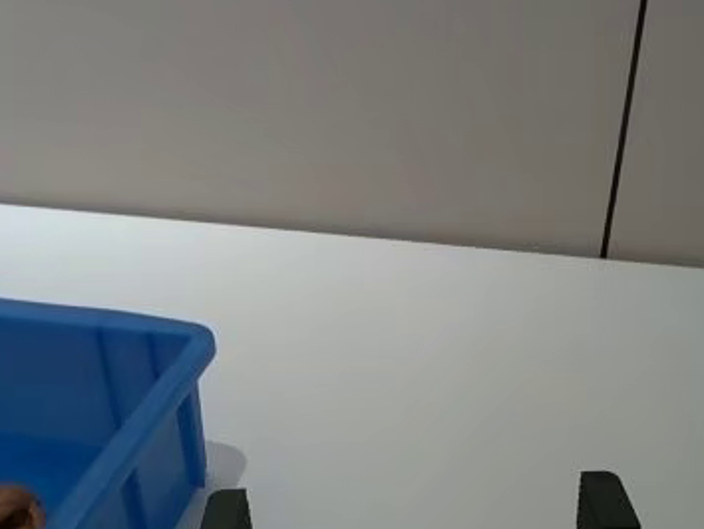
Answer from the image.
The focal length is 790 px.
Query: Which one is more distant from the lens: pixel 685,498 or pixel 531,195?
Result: Pixel 531,195.
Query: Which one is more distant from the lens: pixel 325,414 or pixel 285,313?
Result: Pixel 285,313.
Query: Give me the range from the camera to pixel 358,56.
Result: About 52.5 cm.
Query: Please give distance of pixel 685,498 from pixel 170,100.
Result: About 42.3 cm.
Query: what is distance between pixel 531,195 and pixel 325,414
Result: About 23.5 cm.
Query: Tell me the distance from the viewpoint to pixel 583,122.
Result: About 51.0 cm.
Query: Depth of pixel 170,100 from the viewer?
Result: About 56.9 cm.
